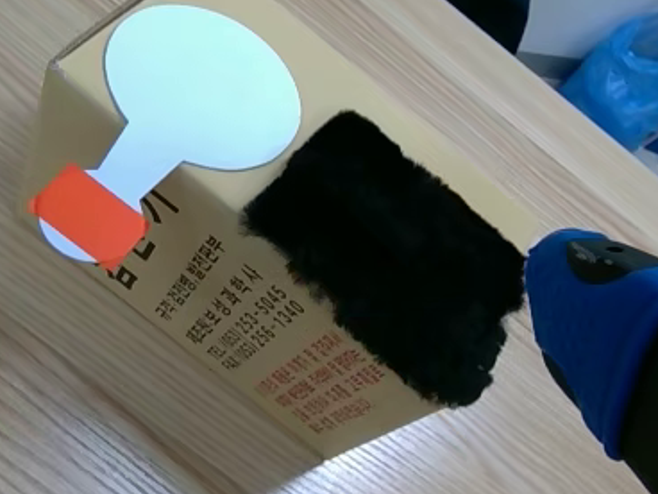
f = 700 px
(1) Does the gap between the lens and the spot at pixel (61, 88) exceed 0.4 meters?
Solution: nope
